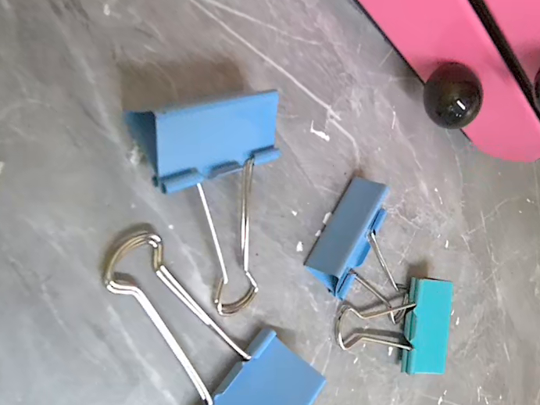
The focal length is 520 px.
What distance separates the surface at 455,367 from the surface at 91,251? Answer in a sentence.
They're about 25 cm apart.
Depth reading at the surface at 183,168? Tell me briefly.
Around 19 cm.
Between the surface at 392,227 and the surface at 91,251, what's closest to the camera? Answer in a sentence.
The closer one is the surface at 91,251.
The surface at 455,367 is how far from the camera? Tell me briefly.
33 cm, roughly.
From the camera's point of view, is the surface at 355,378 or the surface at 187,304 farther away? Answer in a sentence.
That's the surface at 355,378.
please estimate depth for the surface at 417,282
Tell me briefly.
About 28 cm from the camera.
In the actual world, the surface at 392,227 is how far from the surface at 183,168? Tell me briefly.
Looks like 14 cm.
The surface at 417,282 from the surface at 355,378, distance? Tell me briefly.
Roughly 6 cm.
